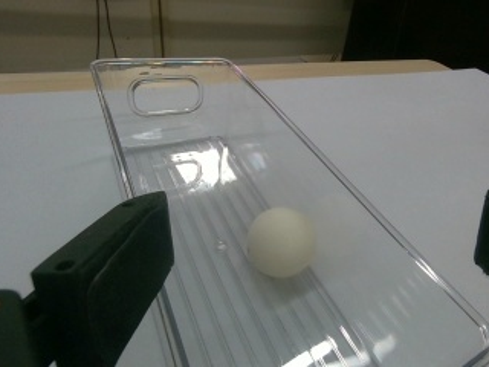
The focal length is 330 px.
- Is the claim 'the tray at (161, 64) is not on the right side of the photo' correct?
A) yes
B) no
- A) yes
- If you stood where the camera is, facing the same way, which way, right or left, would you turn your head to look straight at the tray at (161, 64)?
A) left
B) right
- A) left
